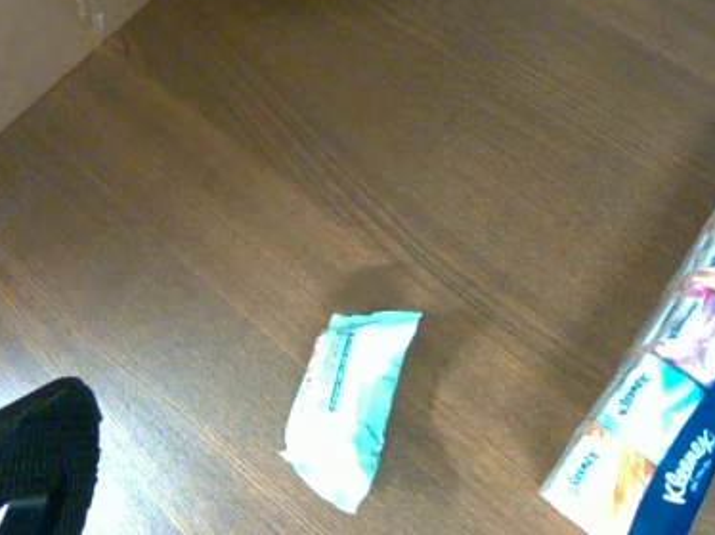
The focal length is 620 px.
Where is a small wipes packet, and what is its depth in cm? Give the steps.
Location: (343, 400)
Edges: (318, 493), (369, 315)
Span in pixels = √((369 − 318)² + (493 − 315)²) = 185 px
Physical span ≈ 11.2 cm
Depth = focal length × physical span / span in pixels = 620 × 11.2 / 185 = 37.5 cm
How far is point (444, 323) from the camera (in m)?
0.45
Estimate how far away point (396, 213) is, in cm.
48.3
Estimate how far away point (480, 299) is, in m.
0.45
